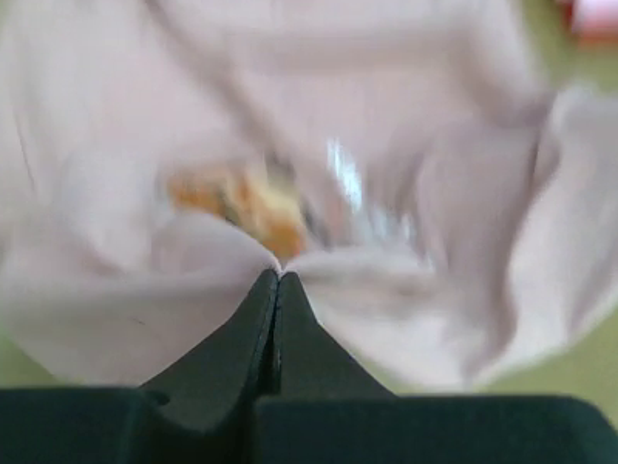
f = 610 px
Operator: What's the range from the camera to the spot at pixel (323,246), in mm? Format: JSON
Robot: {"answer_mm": 466}
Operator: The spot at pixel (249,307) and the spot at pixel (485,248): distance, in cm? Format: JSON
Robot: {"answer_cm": 40.5}
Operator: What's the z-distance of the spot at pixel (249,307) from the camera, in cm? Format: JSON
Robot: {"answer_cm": 11.7}
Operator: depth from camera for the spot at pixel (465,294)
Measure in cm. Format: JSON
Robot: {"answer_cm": 49.1}
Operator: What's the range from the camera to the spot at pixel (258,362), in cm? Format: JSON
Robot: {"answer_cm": 9.2}
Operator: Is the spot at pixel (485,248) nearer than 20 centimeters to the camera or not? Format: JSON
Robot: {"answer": false}
